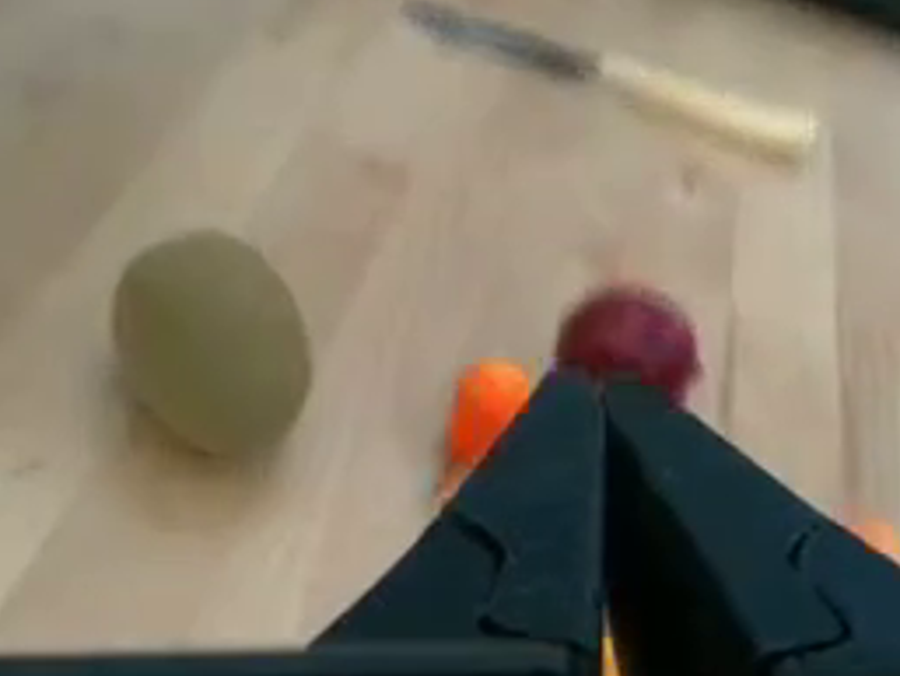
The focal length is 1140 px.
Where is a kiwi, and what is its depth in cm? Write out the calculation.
Position in the image: (211, 338)
Opposite edges: (184, 235), (238, 452)
Size in pixels = √((238 − 184)² + (452 − 235)²) = 224 px
True size ≈ 6.6 cm
Distance from the camera = focal length × true size ÷ size in pixels = 1140 × 6.6 ÷ 224 = 33.6 cm
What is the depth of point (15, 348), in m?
0.351
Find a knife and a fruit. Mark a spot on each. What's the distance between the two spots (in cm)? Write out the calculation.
Knife: pixel (765, 127), depth ≈ 55.5 cm
Fruit: pixel (625, 338), depth ≈ 36.9 cm
Difference across the image ≈ 12.4 cm
Depth difference = 55.5 − 36.9 = 18.6 cm
Total distance = √(difference across the image² + depth difference²) = √(12.4² + 18.6²) = 22.4 cm
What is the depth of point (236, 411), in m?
0.325
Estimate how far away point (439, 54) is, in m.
0.544
